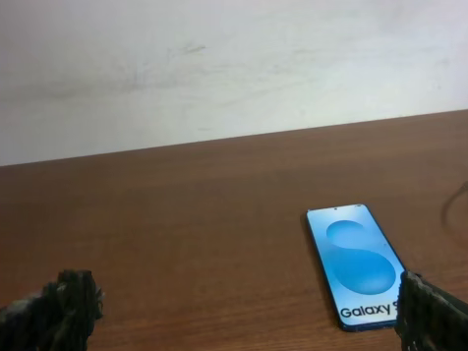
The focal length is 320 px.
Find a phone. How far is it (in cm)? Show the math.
Location: (363, 266)
Endpoints: (326, 276), (395, 254)
Size in the image = √((395 − 326)² + (276 − 254)²) = 72 px
Real size ≈ 7.4 cm
Depth = focal length × real size / size in the image = 320 × 7.4 / 72 = 32.9 cm
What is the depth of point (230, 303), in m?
0.298
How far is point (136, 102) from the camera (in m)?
0.581
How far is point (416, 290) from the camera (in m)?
0.088
